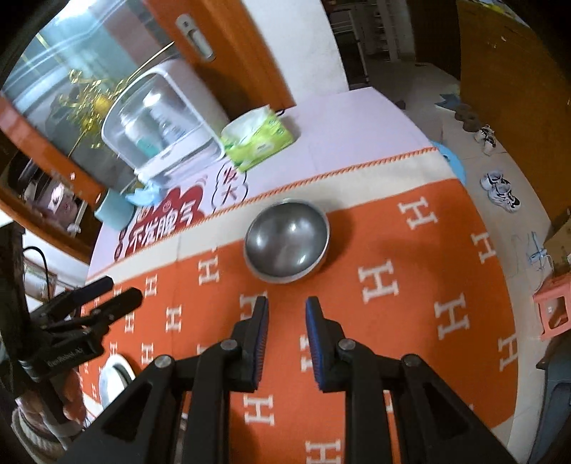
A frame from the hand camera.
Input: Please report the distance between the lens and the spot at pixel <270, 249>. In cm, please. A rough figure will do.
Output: Roughly 29 centimetres from the viewpoint.
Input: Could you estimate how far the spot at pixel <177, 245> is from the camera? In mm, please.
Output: About 422 millimetres from the camera.
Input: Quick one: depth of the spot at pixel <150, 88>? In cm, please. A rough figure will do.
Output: The depth is 33 centimetres.
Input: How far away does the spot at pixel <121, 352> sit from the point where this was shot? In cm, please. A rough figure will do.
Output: About 37 centimetres from the camera.
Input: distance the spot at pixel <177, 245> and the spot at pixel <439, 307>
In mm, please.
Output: Best guess: 474 millimetres.
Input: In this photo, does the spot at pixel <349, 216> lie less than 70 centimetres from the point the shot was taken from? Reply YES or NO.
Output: YES
